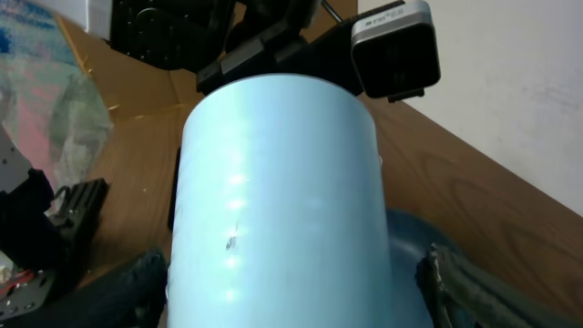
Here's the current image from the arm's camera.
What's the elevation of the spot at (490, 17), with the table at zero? 231 millimetres
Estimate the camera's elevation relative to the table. 350 millimetres
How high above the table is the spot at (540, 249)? 0 millimetres
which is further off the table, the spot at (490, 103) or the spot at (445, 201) The spot at (490, 103)
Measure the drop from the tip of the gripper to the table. 268 millimetres
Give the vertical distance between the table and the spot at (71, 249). 20 millimetres
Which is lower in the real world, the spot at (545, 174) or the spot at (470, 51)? The spot at (545, 174)
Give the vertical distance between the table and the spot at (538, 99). 135 millimetres
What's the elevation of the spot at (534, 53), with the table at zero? 194 millimetres
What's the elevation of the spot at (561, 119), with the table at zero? 120 millimetres
